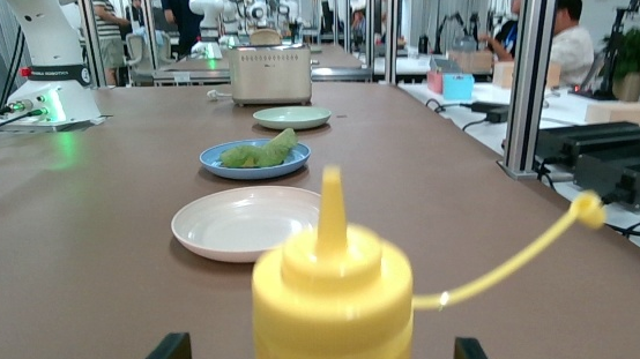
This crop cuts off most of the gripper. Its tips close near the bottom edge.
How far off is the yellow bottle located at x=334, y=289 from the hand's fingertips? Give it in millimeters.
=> About 31 mm.
